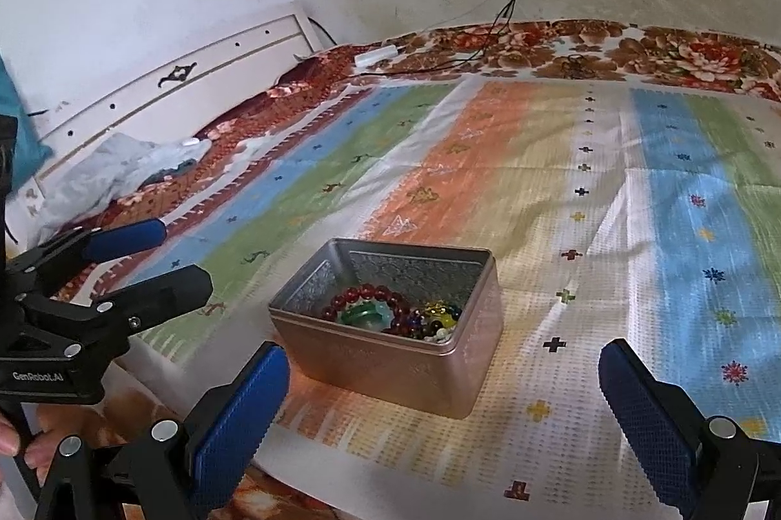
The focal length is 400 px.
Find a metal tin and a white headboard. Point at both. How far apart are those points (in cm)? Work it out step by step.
Metal tin: pixel (439, 378), depth ≈ 21.5 cm
White headboard: pixel (166, 104), depth ≈ 87.0 cm
Offset in the image plane ≈ 93.0 cm
Depth offset = 87.0 − 21.5 = 65.5 cm
Straight-line distance = √(offset in the image plane² + depth offset²) = √(93.0² + 65.5²) = 113.8 cm
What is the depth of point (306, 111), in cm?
90.6
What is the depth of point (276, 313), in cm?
24.7
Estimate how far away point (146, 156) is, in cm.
72.7
